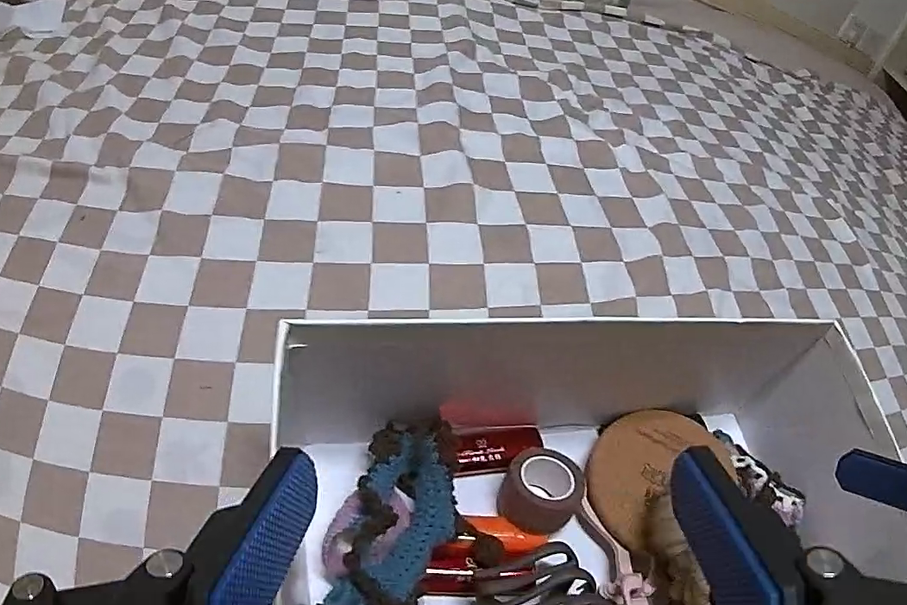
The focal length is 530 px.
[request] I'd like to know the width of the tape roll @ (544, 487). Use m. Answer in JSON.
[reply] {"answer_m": 0.042}
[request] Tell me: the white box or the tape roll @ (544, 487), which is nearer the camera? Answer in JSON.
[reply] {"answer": "tape roll"}
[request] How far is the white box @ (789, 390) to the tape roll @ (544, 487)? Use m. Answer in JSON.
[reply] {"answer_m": 0.182}
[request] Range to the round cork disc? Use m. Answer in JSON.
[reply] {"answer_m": 0.293}
